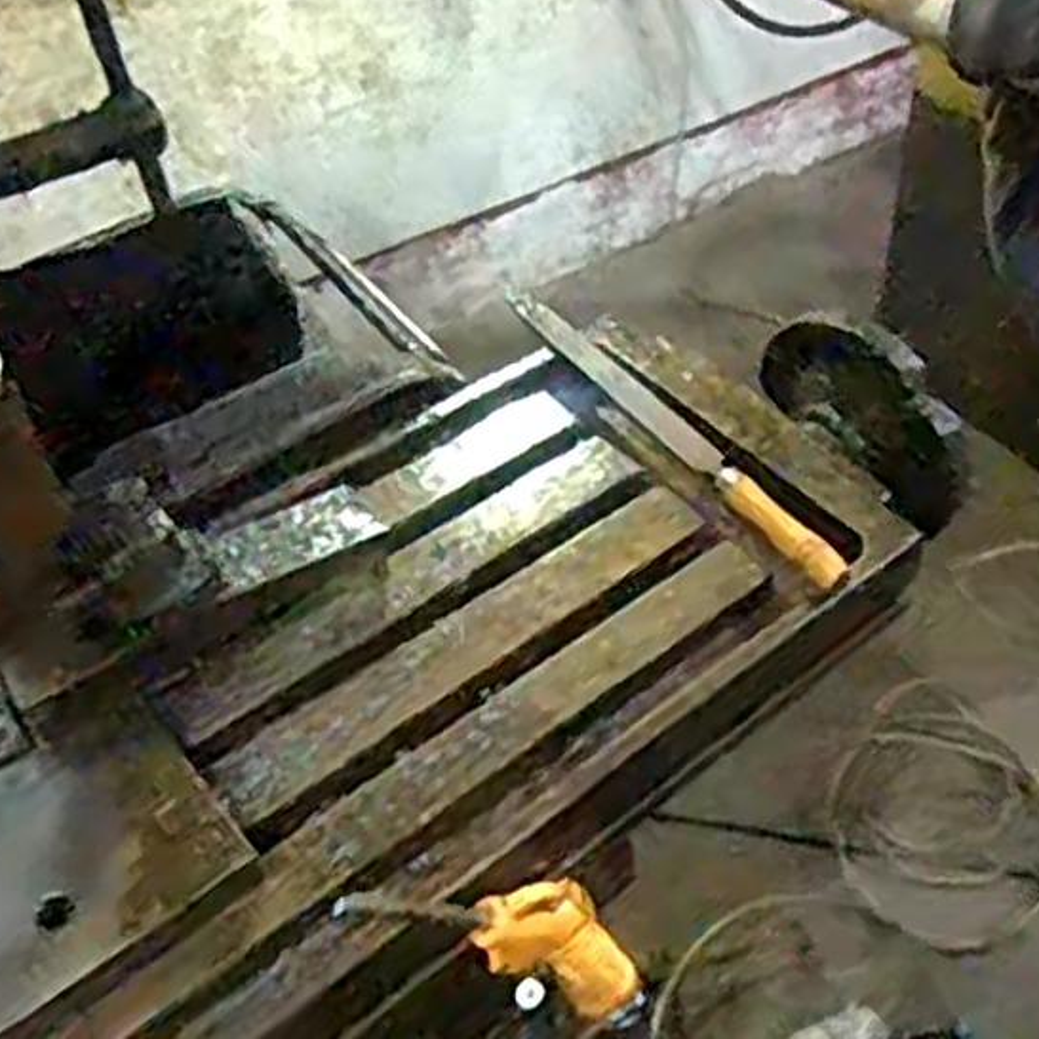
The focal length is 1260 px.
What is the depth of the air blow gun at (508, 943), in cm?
52.7
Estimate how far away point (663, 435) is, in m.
0.658
